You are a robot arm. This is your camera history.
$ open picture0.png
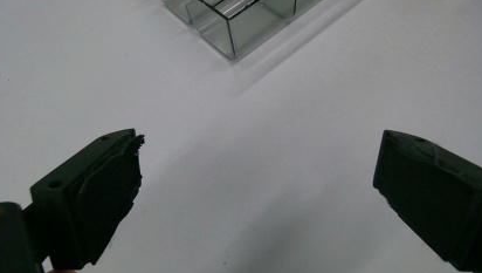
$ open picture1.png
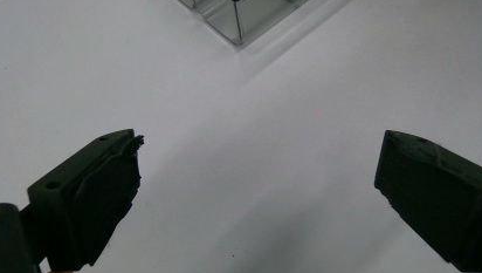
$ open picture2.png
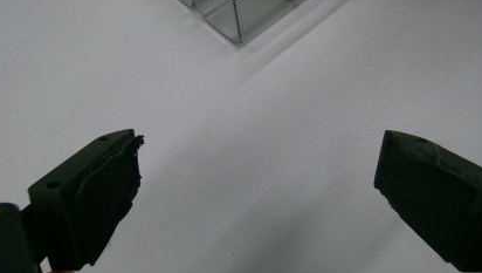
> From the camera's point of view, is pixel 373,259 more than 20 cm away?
no
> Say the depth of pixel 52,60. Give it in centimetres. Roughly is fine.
21
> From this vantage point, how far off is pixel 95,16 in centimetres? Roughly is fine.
23
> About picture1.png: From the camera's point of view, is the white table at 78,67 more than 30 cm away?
no
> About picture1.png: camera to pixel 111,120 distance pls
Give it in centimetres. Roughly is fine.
18
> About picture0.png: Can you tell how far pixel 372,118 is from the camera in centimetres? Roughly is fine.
17
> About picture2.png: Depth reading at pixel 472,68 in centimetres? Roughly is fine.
16
